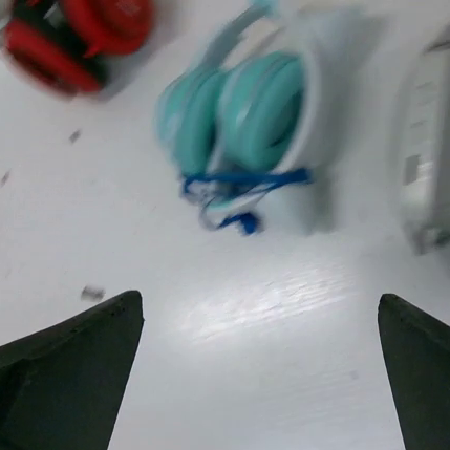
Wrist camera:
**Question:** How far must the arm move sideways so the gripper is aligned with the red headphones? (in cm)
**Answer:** 18.1 centimeters to the left.

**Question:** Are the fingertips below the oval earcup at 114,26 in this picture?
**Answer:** Yes.

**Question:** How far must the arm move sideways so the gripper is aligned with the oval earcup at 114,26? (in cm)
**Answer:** 13.4 centimeters to the left.

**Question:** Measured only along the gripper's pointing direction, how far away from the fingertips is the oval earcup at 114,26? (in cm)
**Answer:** 28.9 centimeters.

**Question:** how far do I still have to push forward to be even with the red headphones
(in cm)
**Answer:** 27.7 centimeters.

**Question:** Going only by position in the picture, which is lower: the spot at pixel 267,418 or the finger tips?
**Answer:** The spot at pixel 267,418.

